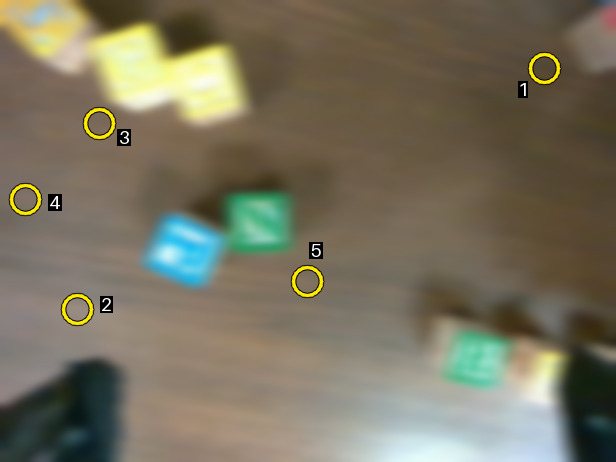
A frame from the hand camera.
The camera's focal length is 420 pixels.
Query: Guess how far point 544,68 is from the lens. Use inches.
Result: 9.8
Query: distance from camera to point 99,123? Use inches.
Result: 9.4
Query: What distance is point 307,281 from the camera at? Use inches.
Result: 10.0
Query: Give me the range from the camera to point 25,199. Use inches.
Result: 9.5
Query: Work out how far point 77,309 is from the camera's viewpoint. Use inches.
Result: 9.8
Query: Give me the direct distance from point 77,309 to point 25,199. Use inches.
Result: 2.7
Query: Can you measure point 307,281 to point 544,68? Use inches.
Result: 7.7
